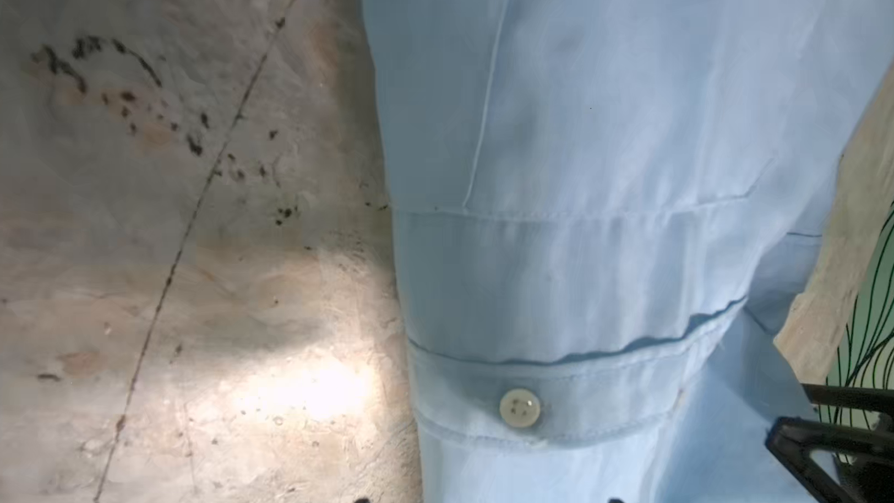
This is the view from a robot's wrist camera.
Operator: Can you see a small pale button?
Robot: Yes
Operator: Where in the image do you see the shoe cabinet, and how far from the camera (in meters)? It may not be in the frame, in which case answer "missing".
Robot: missing
